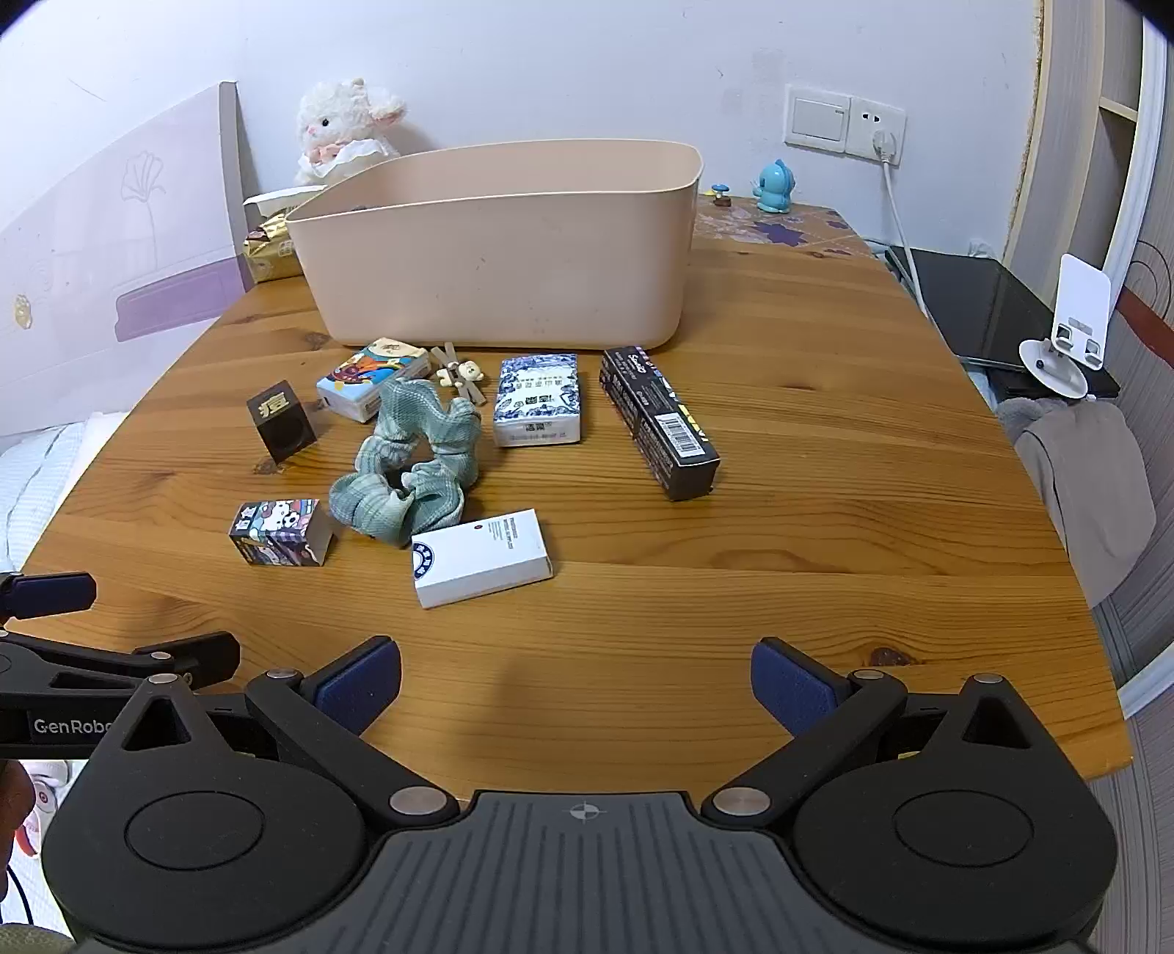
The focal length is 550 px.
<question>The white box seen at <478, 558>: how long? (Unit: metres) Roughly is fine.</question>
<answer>0.06 metres.</answer>
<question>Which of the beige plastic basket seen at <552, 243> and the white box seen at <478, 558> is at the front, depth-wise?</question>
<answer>The white box.</answer>
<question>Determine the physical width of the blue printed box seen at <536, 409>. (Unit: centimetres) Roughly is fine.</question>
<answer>5 centimetres.</answer>
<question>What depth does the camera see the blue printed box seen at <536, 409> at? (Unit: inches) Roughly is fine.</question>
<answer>11 inches.</answer>
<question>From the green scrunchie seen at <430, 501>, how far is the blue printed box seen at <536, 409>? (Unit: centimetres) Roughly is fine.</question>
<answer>8 centimetres.</answer>
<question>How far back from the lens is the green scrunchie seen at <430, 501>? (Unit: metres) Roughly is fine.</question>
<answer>0.25 metres.</answer>
